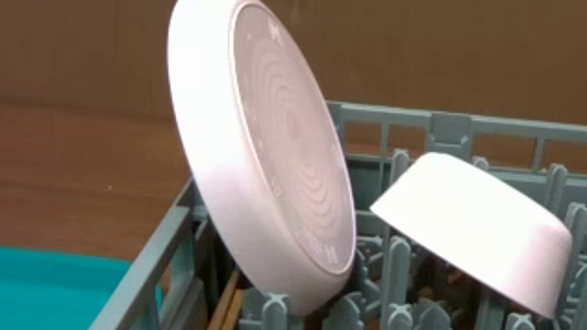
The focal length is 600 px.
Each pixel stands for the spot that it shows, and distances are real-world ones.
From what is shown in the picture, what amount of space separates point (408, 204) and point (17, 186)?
36.7cm

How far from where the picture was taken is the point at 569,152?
1.836 ft

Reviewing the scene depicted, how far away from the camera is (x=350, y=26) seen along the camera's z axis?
0.583 m

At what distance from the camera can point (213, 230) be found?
0.349 metres

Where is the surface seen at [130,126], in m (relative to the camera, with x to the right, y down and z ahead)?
(-0.163, -0.039, 0.657)

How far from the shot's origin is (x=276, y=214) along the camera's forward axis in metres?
0.267

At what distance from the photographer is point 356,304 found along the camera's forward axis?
363 mm

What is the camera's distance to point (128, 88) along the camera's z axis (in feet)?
2.193

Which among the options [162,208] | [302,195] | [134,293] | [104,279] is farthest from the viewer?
[162,208]

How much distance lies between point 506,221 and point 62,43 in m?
0.532

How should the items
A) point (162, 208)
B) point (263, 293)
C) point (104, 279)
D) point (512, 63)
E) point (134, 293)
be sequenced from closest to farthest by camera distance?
point (134, 293) → point (263, 293) → point (104, 279) → point (162, 208) → point (512, 63)

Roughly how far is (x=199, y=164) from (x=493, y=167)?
0.879ft

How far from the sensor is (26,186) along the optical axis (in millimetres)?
541

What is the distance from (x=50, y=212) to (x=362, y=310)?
0.270 m

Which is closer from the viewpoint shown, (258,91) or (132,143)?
(258,91)

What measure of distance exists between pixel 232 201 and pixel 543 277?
0.511 ft

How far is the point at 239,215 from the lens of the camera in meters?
0.259

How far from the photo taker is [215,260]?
35.4cm

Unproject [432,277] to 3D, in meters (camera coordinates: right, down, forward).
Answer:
(0.091, 0.074, 0.385)

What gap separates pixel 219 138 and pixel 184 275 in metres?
0.091

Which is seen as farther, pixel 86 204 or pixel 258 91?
pixel 86 204

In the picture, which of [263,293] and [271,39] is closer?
[263,293]

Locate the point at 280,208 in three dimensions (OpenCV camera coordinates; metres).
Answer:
(-0.005, 0.019, 0.269)
